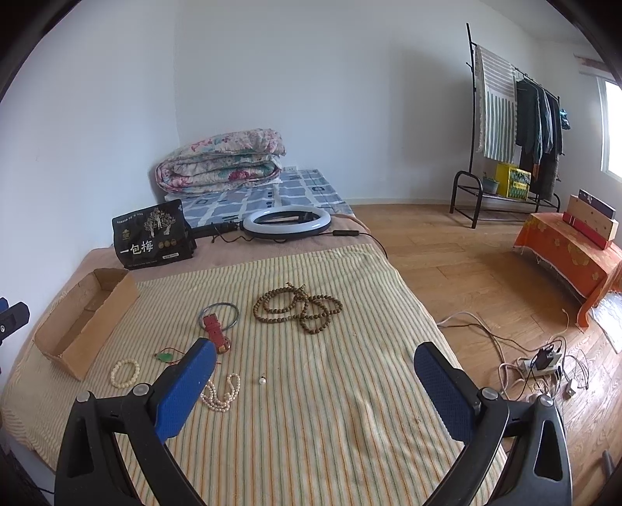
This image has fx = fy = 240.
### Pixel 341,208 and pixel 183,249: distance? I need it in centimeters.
about 54.7 cm

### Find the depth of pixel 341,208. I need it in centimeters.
about 83.7 cm

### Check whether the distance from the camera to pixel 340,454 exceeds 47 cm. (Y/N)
N

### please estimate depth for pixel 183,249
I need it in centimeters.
about 54.4 cm

